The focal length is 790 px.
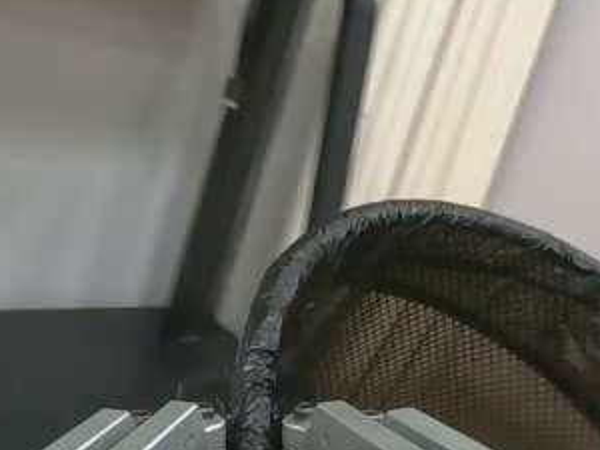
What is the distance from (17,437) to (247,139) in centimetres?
43.6

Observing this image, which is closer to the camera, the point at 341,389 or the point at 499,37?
the point at 341,389

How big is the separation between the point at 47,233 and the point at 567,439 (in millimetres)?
769

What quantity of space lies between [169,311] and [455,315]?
0.74 m

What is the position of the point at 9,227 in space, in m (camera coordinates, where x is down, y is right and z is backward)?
(0.003, -0.352, -0.920)

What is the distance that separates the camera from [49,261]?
3.194ft

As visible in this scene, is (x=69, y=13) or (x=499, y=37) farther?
(x=499, y=37)

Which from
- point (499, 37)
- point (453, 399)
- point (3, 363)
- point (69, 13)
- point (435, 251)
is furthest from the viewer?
point (499, 37)

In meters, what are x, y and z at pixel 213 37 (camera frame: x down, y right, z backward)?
(-0.242, -0.114, -1.006)

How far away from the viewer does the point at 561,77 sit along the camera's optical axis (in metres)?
1.20

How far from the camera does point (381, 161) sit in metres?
1.06

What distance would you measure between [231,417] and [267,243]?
0.90m

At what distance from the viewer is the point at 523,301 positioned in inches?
12.16

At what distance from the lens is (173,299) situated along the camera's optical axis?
100.8cm

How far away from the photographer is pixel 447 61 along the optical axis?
1.08m

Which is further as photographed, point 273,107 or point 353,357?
point 273,107

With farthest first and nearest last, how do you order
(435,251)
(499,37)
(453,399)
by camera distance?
(499,37)
(453,399)
(435,251)

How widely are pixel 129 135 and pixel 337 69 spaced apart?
0.30m

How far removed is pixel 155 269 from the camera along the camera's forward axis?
108.8cm

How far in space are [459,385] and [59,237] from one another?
2.467 feet

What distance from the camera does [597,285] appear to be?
0.998 ft

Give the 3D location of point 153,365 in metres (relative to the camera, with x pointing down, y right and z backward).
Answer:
(0.164, -0.174, -0.913)

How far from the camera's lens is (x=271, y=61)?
3.032 feet
